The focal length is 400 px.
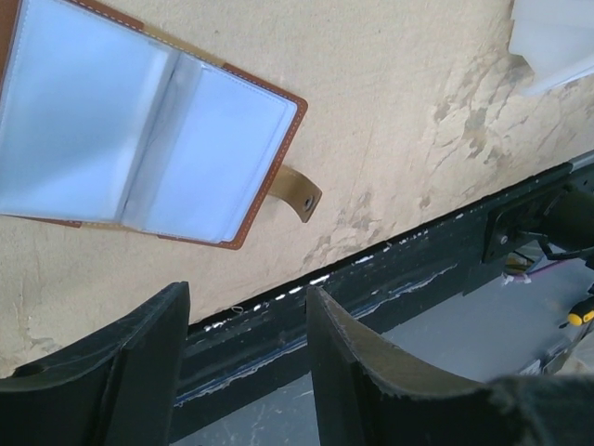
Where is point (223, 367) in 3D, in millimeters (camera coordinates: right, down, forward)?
(-60, 116, 316)

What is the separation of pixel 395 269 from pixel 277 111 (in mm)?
217

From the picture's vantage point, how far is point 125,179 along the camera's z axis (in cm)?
19.6

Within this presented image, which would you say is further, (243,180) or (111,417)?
(243,180)

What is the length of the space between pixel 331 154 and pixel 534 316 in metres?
0.535

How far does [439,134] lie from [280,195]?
0.146m

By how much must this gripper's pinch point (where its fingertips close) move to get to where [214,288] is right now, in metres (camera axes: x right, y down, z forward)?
(-0.039, 0.020, 0.129)

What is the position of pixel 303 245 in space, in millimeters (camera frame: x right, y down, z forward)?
(4, 17, 303)

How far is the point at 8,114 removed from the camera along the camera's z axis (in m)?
0.153

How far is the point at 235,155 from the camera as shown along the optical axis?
21.8 centimetres

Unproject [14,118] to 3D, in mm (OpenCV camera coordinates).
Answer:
(-116, -43, 155)

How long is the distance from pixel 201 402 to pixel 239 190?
7.55 inches

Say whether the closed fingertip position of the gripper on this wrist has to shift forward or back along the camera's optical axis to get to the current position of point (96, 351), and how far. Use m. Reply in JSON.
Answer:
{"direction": "back", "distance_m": 0.068}

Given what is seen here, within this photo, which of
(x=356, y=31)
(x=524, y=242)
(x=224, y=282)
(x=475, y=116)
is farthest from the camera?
(x=524, y=242)

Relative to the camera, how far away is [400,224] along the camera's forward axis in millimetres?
353

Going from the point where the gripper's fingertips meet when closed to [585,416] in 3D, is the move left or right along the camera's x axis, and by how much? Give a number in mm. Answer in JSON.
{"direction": "right", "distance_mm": 42}

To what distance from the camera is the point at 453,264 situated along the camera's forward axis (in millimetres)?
424

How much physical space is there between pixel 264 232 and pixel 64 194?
13.1 cm

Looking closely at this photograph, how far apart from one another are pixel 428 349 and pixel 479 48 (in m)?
0.346

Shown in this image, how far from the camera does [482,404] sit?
0.039 m

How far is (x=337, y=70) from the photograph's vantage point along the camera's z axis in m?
0.242

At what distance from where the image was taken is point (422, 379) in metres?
0.069

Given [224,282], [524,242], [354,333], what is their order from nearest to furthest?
1. [354,333]
2. [224,282]
3. [524,242]

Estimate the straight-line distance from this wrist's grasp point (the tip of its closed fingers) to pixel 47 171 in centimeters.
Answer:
10.8

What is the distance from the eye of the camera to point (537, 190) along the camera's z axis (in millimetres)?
440

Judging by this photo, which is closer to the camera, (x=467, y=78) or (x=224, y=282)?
(x=224, y=282)

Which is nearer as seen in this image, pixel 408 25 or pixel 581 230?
pixel 408 25
